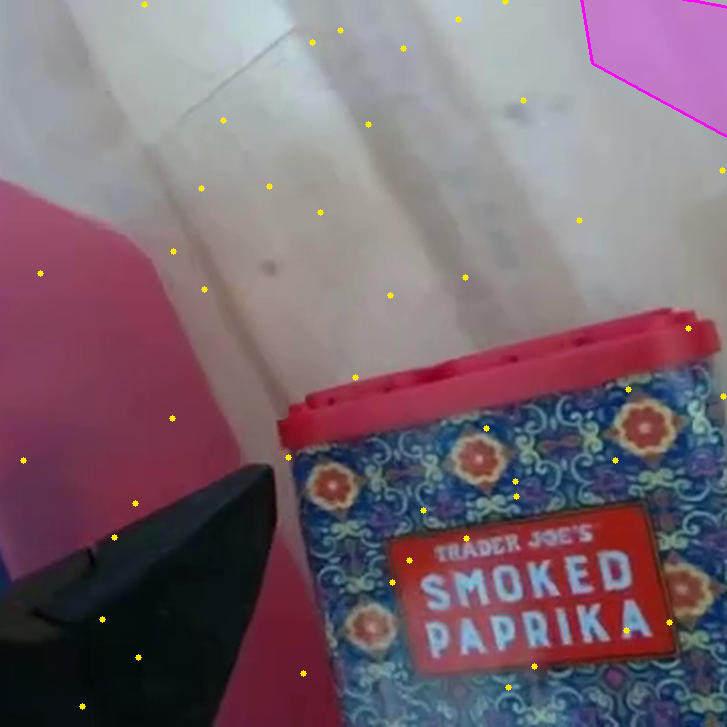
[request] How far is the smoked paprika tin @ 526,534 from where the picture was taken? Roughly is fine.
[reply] 9 centimetres
